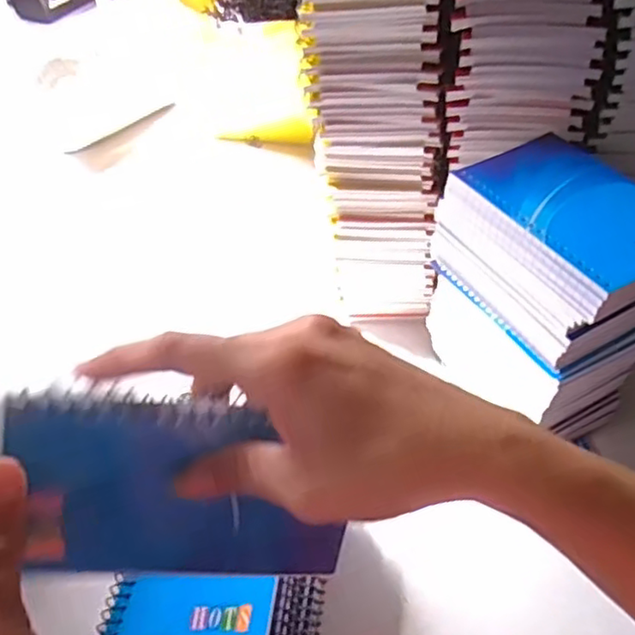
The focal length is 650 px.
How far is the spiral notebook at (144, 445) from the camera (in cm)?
24.9
